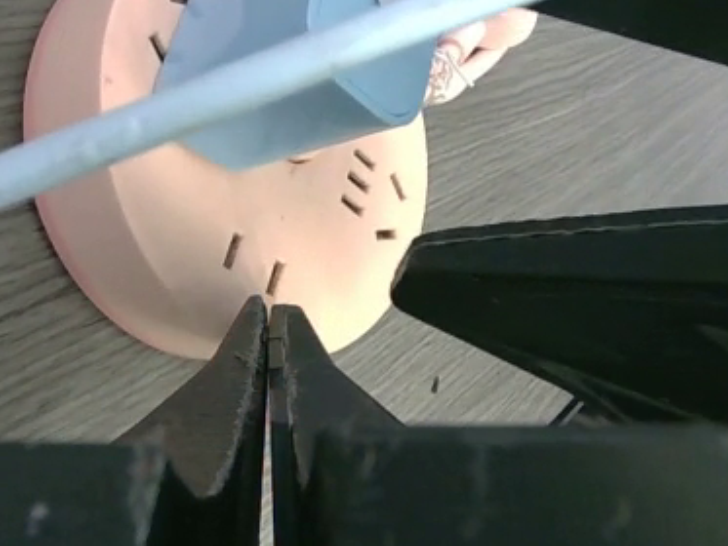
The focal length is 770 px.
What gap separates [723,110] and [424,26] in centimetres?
52.2

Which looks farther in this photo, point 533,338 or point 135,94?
point 135,94

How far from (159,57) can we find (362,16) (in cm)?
6.2

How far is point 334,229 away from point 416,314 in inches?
2.85

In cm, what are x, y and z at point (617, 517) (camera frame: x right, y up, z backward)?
(1.1, -1.0, -3.4)

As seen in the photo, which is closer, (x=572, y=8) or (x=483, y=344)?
(x=483, y=344)

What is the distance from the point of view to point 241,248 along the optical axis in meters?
0.152

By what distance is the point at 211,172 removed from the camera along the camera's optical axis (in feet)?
0.479

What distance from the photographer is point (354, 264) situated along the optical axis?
179 mm

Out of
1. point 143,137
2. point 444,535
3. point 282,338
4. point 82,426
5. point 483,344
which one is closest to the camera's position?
point 444,535

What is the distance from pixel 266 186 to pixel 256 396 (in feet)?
0.221

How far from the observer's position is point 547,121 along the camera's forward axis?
329mm

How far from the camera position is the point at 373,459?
3.5 centimetres

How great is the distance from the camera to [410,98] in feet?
0.401

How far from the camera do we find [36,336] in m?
0.146

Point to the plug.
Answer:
(317, 22)

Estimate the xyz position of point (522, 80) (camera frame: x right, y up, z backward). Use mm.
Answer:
(64, 78, -314)

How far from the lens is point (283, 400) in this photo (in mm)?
98
